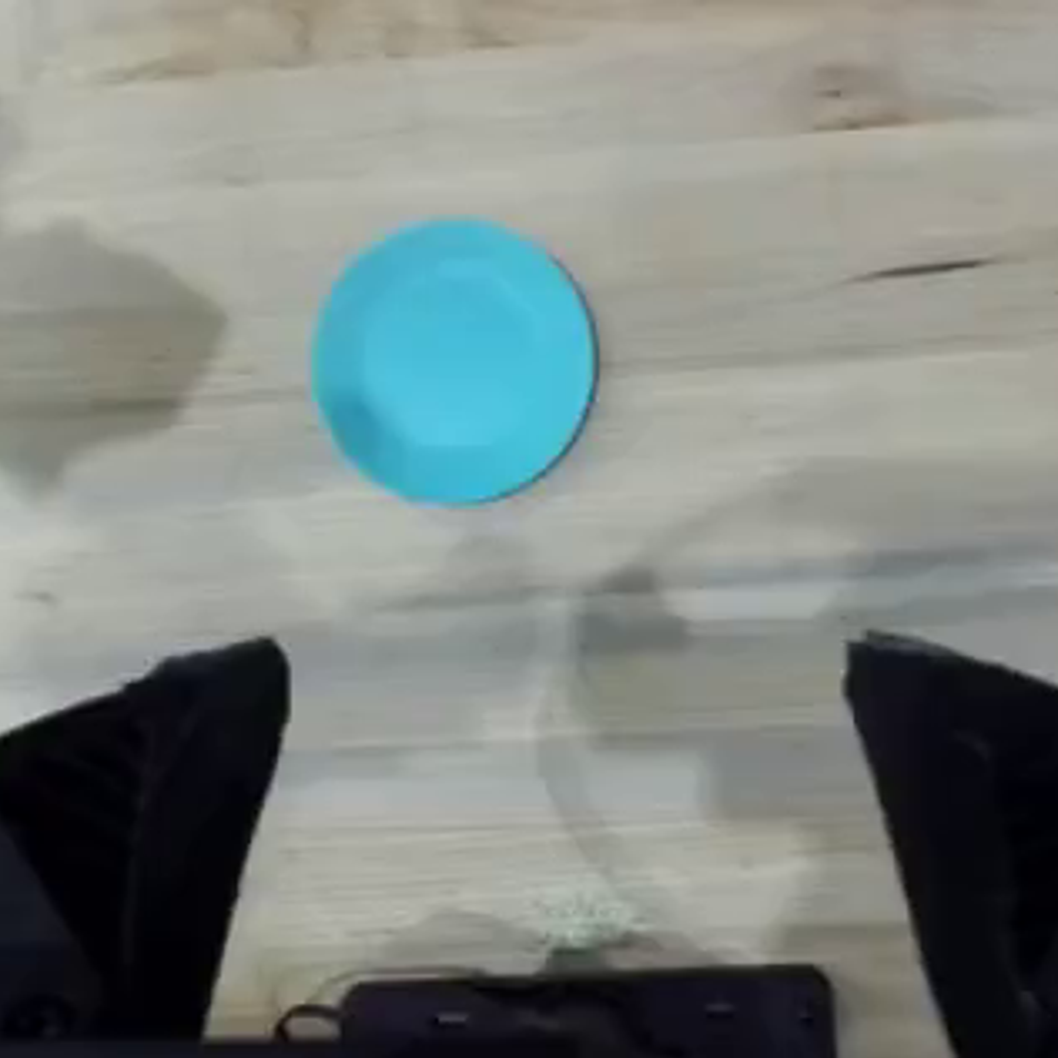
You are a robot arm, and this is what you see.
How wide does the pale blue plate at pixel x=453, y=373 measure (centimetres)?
Close to 11.5 cm.
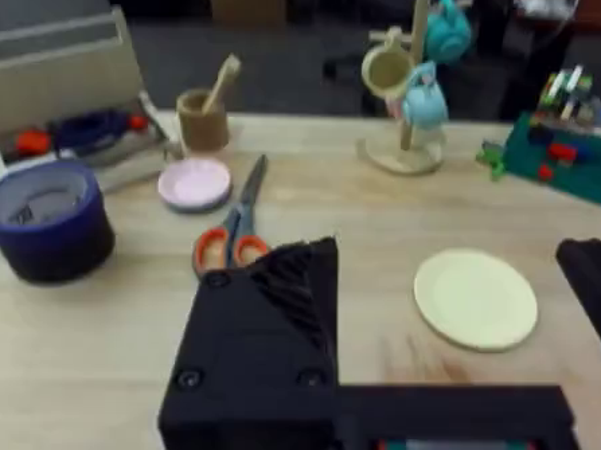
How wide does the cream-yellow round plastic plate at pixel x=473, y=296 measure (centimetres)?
Close to 11.4 cm.
